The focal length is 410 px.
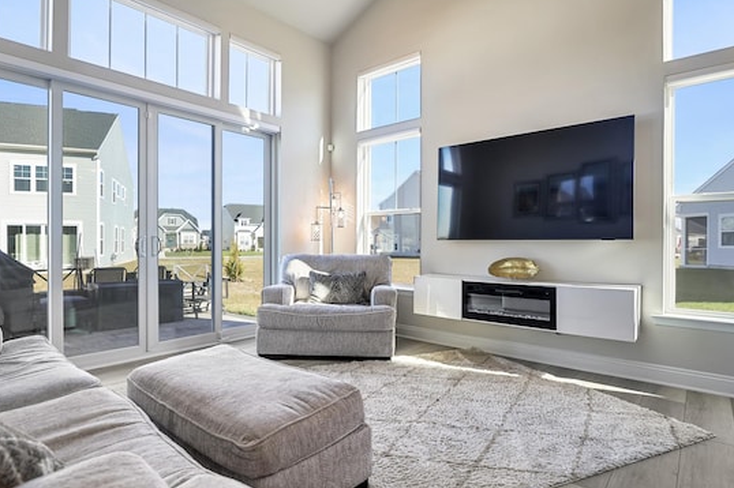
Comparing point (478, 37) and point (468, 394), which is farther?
point (478, 37)

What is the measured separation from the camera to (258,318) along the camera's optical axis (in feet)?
11.5

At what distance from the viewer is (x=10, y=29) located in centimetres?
271

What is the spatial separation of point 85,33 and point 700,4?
4592 millimetres

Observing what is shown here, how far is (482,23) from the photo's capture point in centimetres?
391

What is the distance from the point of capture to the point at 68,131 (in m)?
3.05

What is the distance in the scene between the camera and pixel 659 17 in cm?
307

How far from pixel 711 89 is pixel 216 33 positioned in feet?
13.6

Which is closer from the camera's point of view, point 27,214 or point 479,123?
point 27,214

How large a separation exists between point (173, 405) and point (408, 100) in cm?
392

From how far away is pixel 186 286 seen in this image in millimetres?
3878

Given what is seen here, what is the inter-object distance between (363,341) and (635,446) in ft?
6.21

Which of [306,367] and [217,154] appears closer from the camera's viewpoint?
[306,367]

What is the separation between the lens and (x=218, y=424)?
1369mm

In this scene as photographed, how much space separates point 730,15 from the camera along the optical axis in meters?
2.96

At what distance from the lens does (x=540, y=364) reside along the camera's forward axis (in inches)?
140

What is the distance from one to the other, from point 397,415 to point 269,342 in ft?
4.88

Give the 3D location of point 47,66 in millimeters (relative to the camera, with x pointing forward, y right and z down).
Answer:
(2821, -2329, -1294)

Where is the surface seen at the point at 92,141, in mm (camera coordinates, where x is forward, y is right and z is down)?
(3184, -2234, -835)

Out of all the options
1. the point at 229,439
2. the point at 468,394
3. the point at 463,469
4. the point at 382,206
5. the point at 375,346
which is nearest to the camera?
the point at 229,439

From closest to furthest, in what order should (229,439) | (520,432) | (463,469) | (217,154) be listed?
(229,439), (463,469), (520,432), (217,154)

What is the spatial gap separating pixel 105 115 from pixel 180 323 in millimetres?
1955

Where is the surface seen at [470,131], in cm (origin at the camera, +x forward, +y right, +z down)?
(402, 98, -109)
